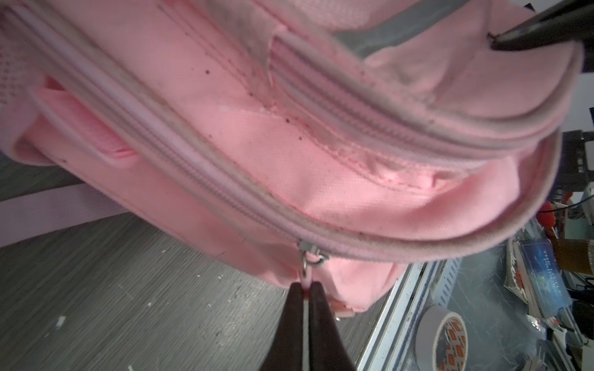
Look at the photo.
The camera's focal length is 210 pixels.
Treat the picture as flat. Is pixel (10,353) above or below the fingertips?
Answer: Below.
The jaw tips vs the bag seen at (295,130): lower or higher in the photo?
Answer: Lower.
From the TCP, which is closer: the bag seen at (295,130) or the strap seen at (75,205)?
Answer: The bag.
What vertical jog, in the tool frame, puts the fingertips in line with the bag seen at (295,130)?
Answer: Up 70 mm.
